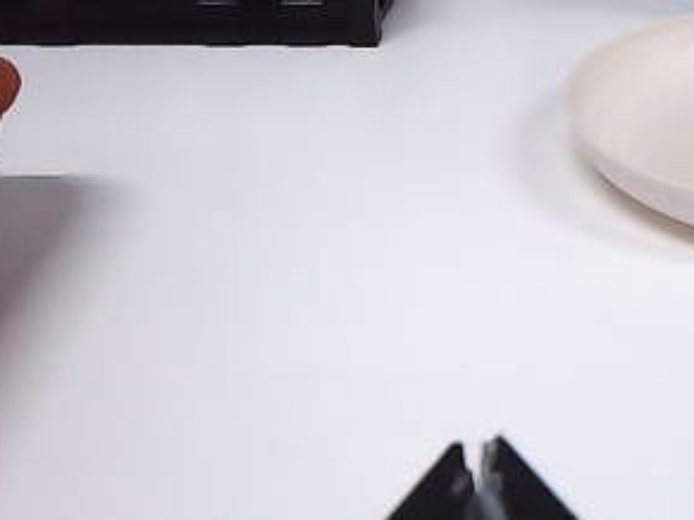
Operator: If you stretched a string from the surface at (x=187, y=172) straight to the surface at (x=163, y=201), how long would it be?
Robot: 2.5 cm
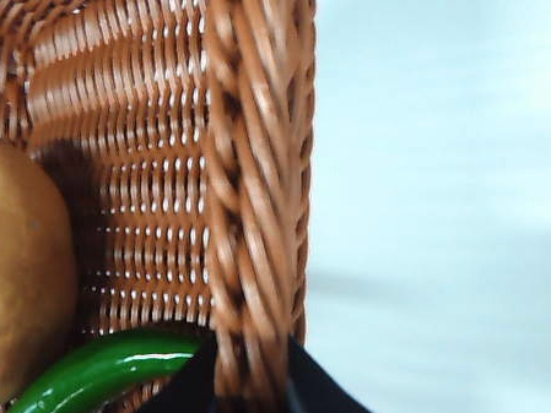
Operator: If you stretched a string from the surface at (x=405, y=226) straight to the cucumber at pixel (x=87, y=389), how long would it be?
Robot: 19.1 cm
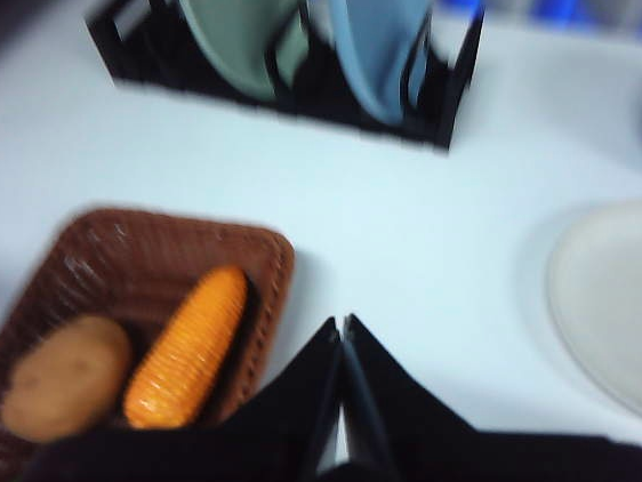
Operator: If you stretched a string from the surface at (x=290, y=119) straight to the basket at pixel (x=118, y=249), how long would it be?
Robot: 24.3 cm
